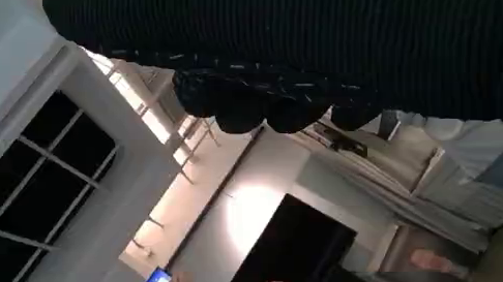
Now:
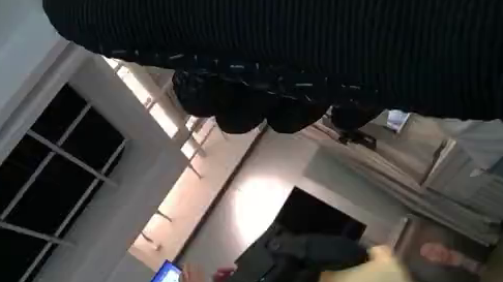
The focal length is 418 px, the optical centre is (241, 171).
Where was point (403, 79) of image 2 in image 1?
on the gripper
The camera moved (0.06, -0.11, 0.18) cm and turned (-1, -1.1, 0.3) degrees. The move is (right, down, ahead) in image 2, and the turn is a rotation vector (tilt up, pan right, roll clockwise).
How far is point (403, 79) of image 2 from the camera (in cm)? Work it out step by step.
Match in image 1: it moves with the camera, so can't triangulate
Estimated depth ≈ 6.6 cm
